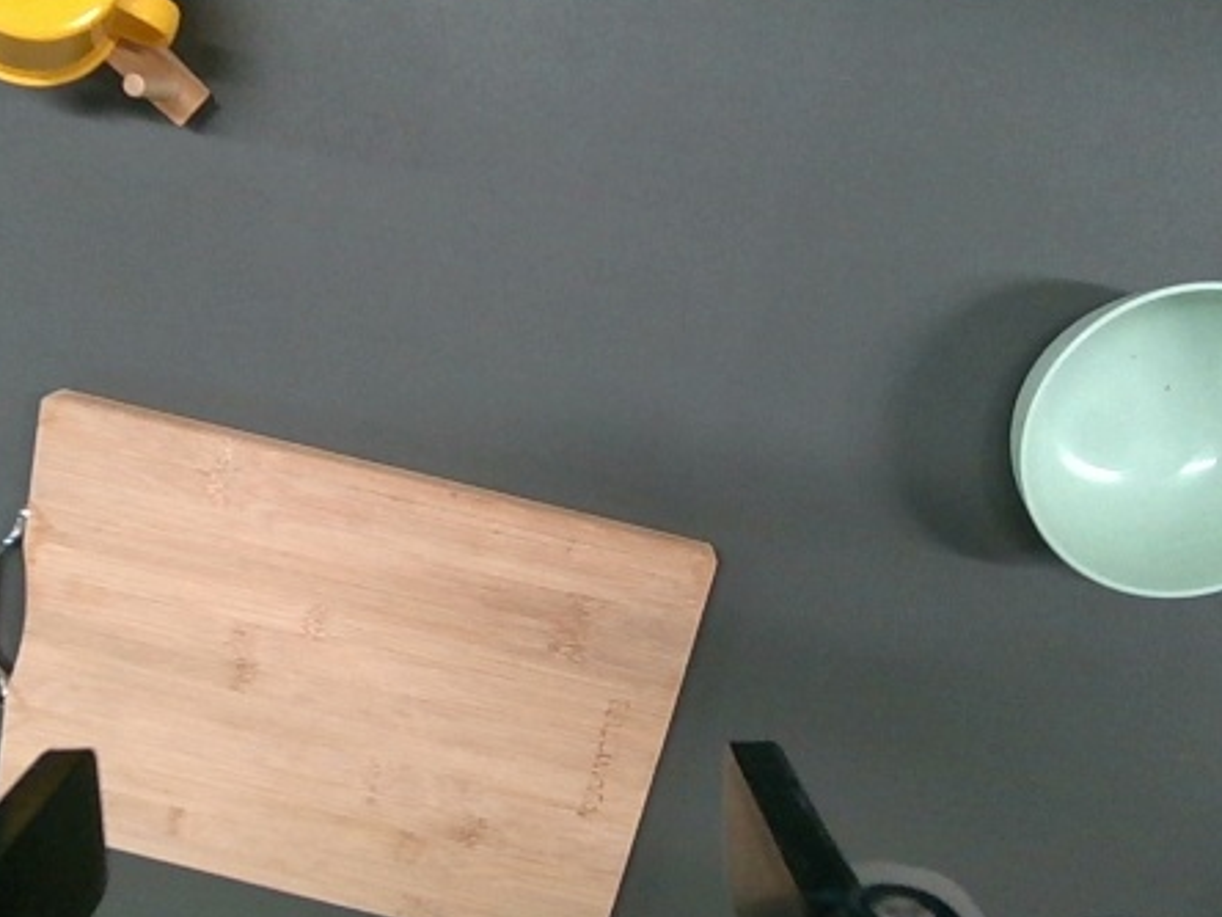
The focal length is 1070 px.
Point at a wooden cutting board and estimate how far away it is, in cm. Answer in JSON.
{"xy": [361, 687], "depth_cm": 53.4}
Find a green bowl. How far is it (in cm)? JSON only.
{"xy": [1187, 414], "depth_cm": 47.7}
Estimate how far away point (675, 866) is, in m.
0.556
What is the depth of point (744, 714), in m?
0.535
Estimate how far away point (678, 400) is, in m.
0.502
